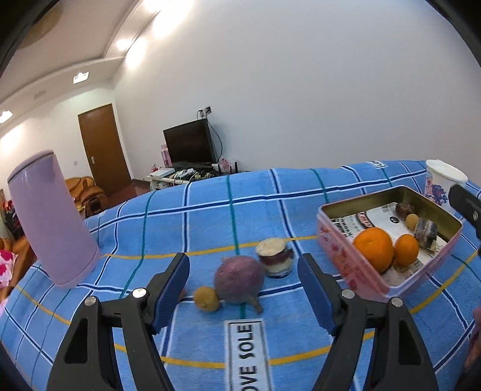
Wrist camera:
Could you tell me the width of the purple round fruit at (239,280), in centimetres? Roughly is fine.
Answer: Best guess: 5 cm.
